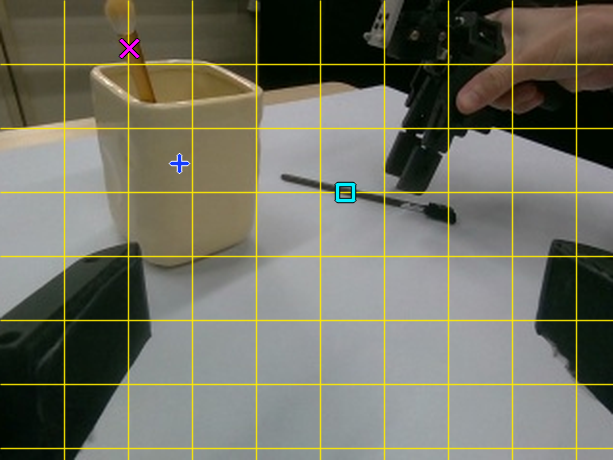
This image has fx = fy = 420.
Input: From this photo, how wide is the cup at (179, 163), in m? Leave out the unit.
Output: 0.096
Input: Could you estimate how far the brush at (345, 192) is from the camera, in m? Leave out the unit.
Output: 0.380
